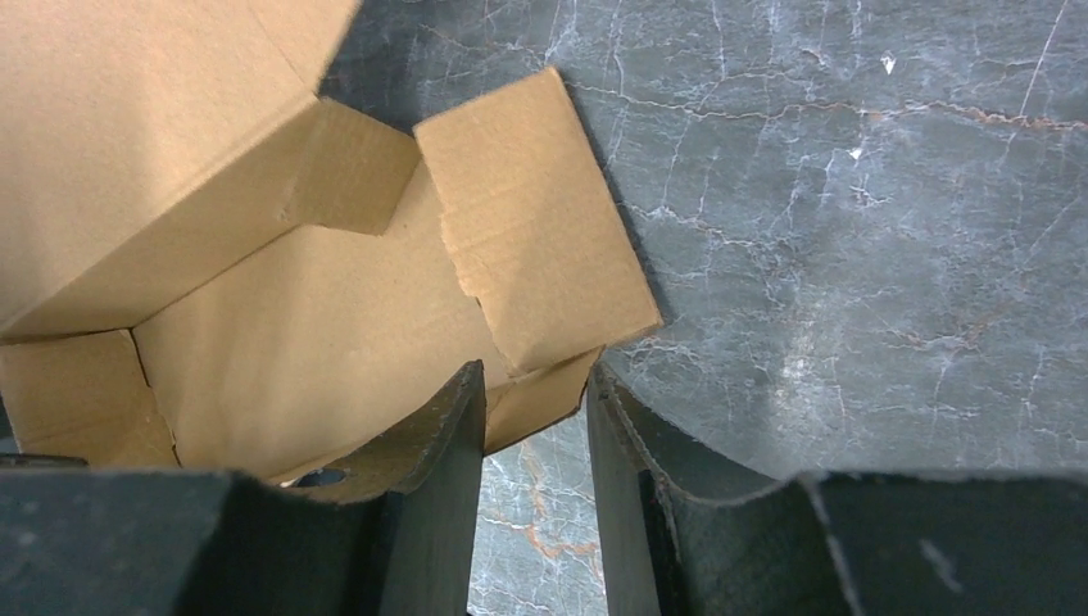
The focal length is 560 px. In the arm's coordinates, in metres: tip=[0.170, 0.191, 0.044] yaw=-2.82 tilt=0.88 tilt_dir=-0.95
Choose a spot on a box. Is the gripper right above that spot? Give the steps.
Box: at (229, 362)
Going straight down, the gripper lands at: (551, 364)
Error right in the picture ≈ -0.148 m
Error up in the picture ≈ -0.011 m
Picture right, in the arm's axes = (cos(yaw), sin(yaw)) = (cos(-2.82), sin(-2.82)) = (-0.949, -0.316)
Picture up, in the arm's axes = (-sin(yaw), cos(yaw)) = (0.316, -0.949)
Move = error right · picture right + error up · picture up = -0.148 · (-0.949, -0.316) + (-0.011) · (0.316, -0.949) = (0.137, 0.057) m
Goal = tip + move = (0.170, 0.191) + (0.137, 0.057) = (0.307, 0.248) m
Length of the move = √(0.137² + 0.057²) = 0.148 m
Lined up (within 0.02 m)? 0.148 ≥ 0.02, so no
